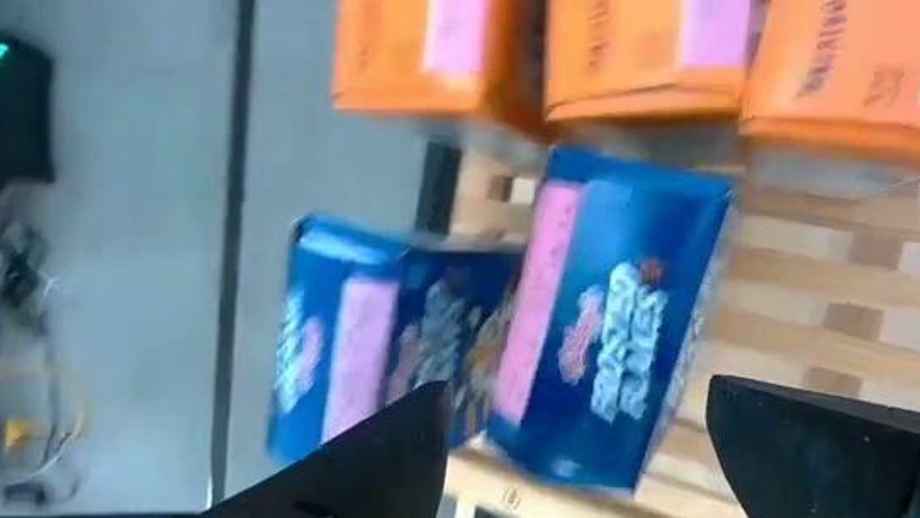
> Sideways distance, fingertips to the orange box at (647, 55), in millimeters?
right by 15
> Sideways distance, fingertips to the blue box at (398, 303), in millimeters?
left by 44
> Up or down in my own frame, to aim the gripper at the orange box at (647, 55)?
up
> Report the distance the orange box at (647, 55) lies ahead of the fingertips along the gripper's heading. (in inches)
1.1
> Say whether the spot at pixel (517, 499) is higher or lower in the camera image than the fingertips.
lower
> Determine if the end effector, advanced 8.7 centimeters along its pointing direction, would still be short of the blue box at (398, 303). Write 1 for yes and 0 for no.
0
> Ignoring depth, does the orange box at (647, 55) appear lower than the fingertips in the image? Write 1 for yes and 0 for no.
0
